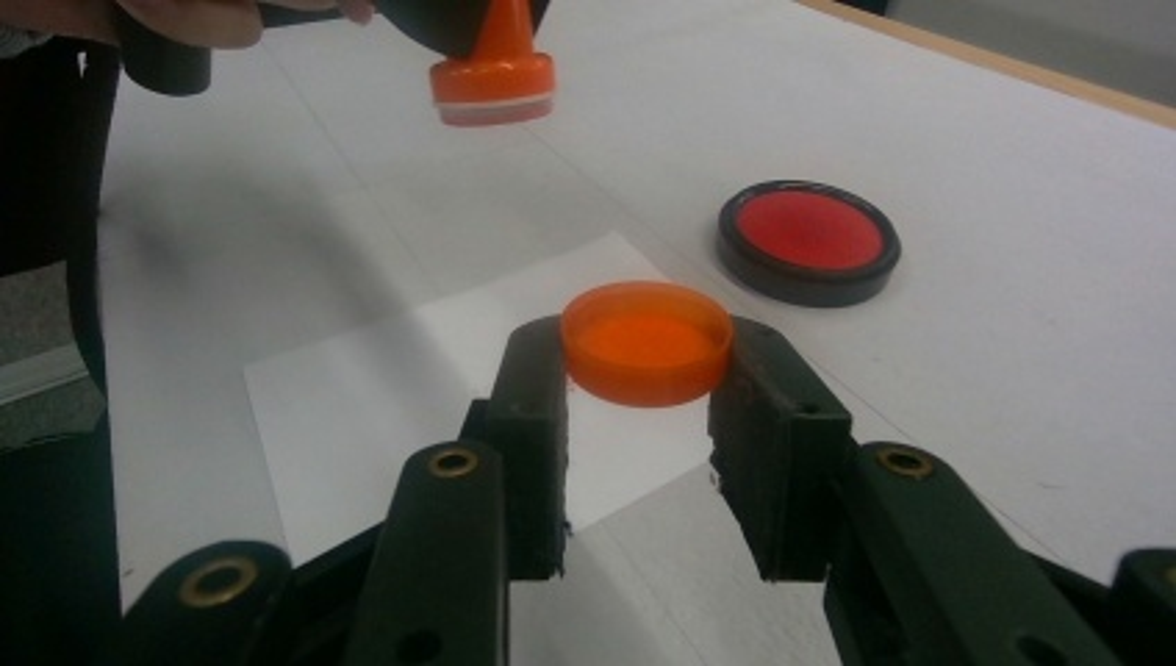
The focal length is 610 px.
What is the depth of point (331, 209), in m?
0.263
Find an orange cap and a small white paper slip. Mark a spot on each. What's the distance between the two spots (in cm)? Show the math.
Orange cap: pixel (492, 87), depth ≈ 11.5 cm
Small white paper slip: pixel (361, 395), depth ≈ 18.8 cm
Offset across the image ≈ 8.5 cm
Depth offset = 18.8 - 11.5 = 7.3 cm
Straight-line distance = √(offset across the image² + depth offset²) = √(8.5² + 7.3²) = 11.2 cm
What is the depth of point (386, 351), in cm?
20.2
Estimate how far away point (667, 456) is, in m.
0.173
